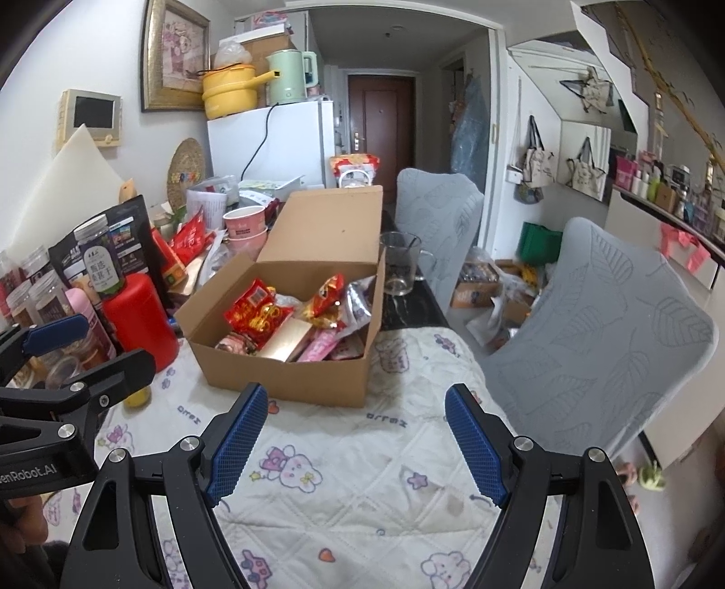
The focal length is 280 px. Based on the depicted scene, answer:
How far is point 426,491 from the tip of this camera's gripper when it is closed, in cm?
19.9

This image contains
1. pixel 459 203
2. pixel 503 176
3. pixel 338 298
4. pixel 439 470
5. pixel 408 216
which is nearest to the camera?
pixel 439 470

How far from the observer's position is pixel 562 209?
1.640 metres

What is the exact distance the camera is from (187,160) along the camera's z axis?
1.976 feet

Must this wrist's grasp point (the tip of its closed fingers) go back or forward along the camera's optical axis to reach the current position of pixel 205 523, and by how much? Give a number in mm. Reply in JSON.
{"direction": "back", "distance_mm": 83}

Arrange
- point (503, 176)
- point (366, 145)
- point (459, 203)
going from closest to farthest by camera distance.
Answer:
point (459, 203)
point (503, 176)
point (366, 145)

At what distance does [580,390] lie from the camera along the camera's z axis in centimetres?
40.3

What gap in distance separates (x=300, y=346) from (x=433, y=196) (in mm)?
608

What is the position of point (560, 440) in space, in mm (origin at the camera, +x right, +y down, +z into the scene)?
(409, 263, 405)

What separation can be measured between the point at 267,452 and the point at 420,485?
175 mm

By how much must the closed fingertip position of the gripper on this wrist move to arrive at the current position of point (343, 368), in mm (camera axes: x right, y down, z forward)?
(-15, 26, 164)

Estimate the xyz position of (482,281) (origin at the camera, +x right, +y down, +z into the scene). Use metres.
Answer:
(0.777, -0.175, 1.599)

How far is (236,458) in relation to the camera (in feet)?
0.265

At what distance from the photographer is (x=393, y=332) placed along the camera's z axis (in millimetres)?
455

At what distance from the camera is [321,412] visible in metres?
0.332

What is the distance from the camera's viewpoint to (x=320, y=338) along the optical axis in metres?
0.412

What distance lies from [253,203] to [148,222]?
334 mm

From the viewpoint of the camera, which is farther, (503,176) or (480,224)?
(480,224)

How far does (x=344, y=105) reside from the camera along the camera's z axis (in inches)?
117.00

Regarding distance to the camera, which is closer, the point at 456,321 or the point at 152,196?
the point at 152,196

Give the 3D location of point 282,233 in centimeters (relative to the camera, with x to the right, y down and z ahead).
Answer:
(-15.2, -15.6, 54.1)

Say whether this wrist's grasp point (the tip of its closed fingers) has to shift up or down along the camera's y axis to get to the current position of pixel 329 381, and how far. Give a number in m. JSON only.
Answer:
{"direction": "down", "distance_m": 0.045}

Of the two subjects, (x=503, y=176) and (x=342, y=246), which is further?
(x=503, y=176)

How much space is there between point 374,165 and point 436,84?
2754 mm

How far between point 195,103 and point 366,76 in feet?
10.302

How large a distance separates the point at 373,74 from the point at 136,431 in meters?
4.077

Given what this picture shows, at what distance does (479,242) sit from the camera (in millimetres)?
1953
